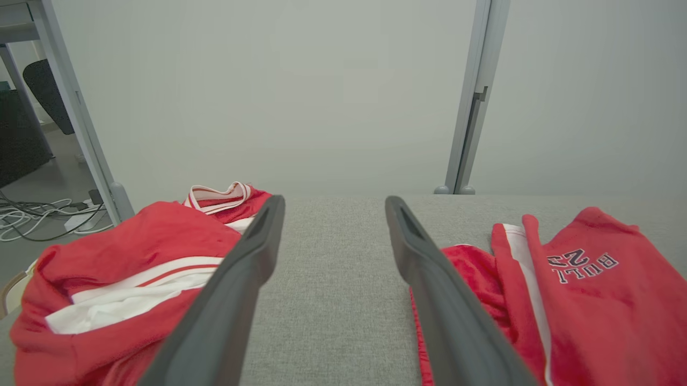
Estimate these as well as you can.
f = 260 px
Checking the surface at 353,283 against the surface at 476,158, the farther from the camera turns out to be the surface at 476,158.
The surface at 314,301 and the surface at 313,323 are 0.022 m apart.
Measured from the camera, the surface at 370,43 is 0.581 m away.
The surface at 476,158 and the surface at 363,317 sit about 0.606 m from each other.
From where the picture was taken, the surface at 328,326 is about 0.214 m away.
